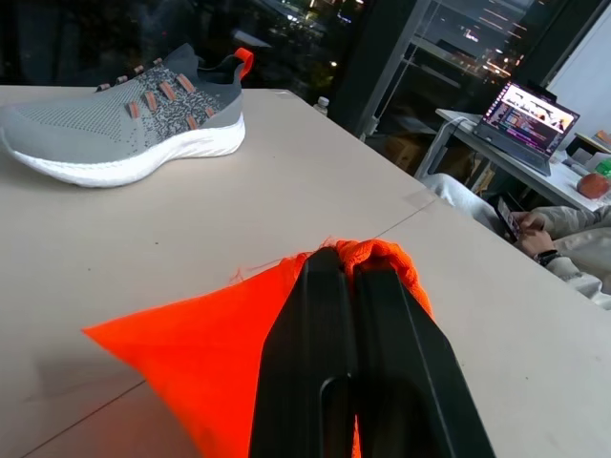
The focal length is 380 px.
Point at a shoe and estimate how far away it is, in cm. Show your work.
Position in the image: (123, 119)
Opposite edges: (122, 84), (148, 174)
Size in the image = sqrt((148 - 122)**2 + (174 - 84)**2) = 94 px
Physical size ~ 8.5 cm
Depth = focal length * physical size / size in the image = 380 * 8.5 / 94 = 34.4 cm
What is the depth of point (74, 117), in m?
0.315
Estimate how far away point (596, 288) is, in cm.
82.3
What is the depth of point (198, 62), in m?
0.381
